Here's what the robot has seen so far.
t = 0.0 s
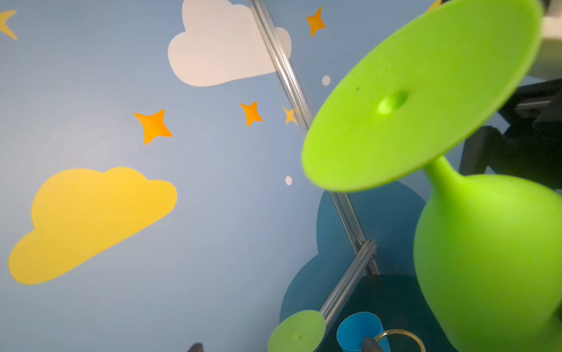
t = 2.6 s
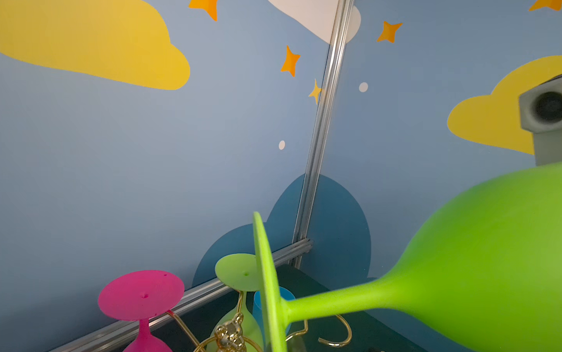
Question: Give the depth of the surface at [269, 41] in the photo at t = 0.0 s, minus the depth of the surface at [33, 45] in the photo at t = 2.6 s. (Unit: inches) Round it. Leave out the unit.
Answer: 18

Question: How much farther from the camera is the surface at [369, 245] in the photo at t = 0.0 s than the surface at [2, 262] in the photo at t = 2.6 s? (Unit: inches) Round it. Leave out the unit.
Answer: 19

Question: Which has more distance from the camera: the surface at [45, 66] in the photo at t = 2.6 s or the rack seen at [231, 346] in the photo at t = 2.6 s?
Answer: surface at [45, 66] in the photo at t = 2.6 s

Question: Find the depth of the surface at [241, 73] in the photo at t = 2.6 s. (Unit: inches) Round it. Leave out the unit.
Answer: 22

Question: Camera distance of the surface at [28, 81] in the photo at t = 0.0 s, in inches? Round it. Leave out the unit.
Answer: 16

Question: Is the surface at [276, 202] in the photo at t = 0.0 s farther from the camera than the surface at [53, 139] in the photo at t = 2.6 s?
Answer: Yep

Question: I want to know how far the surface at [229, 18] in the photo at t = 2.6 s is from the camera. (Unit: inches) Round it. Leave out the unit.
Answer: 20

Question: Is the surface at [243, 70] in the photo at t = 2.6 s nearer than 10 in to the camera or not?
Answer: Nope

